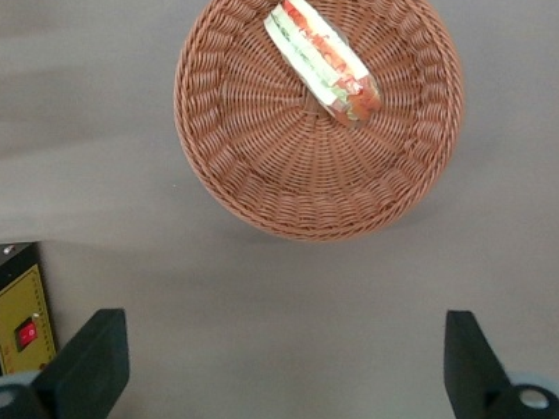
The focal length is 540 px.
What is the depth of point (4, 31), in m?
0.581
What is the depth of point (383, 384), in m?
0.663
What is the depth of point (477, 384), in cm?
11.4
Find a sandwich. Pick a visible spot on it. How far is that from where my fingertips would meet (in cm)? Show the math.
Where the fingertips would meet: at (290, 318), depth ≈ 16.3 cm
Sandwich: at (323, 57), depth ≈ 48.5 cm
Forward = object depth - fingertip depth = 48.5 - 16.3 = 32.2 cm
Right of the fingertips ≈ 0.6 cm
Down from the fingertips ≈ -13.1 cm
Straight-line distance = √(forward² + right² + down²) = √(32.2² + 0.6² + (-13.1)²) = 34.8 cm
